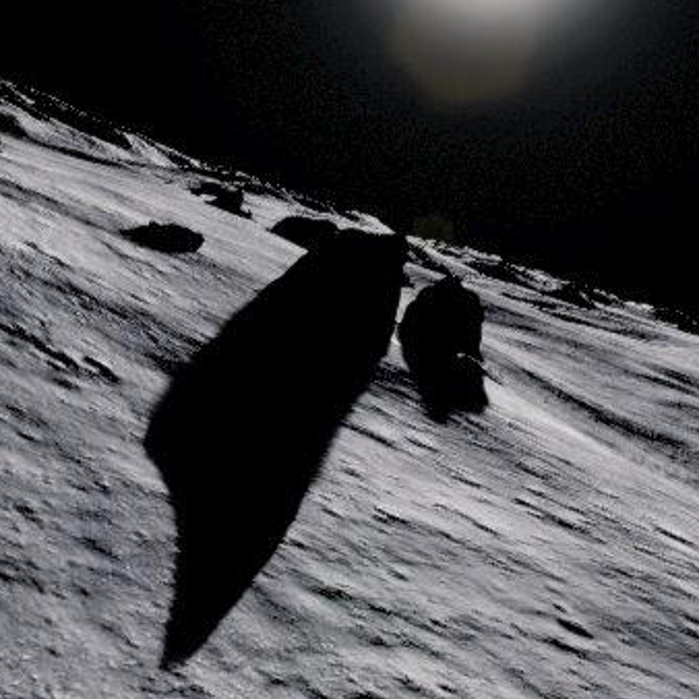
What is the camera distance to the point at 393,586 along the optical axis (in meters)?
13.8

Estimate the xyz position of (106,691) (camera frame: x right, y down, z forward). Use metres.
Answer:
(-3.09, 4.45, 9.23)

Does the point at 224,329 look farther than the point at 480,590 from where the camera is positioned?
Yes

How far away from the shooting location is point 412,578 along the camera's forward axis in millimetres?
14346

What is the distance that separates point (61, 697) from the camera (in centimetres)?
893

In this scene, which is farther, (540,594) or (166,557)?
(540,594)

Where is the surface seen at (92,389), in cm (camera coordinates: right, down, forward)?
(-635, 99, 1752)

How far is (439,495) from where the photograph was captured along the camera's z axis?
19.2 metres

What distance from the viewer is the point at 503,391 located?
154 ft

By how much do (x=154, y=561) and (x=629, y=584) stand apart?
12.5 meters

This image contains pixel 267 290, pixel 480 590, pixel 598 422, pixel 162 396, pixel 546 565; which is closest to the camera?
pixel 480 590

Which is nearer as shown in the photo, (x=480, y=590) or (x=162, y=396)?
(x=480, y=590)

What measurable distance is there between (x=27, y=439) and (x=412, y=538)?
8642 millimetres

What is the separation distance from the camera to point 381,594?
13.4 metres

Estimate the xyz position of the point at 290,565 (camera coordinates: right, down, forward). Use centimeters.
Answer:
(-106, 421, 1332)

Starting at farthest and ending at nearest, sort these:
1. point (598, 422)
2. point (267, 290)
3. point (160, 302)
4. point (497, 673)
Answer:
point (598, 422) → point (267, 290) → point (160, 302) → point (497, 673)

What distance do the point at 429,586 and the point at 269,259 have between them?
4154 cm

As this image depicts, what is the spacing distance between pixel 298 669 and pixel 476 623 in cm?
436

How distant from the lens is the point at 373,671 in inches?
439

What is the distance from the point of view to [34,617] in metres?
9.97

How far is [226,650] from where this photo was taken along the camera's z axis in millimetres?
10587

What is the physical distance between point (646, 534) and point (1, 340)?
806 inches

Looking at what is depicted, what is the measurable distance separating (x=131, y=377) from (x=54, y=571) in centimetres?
895
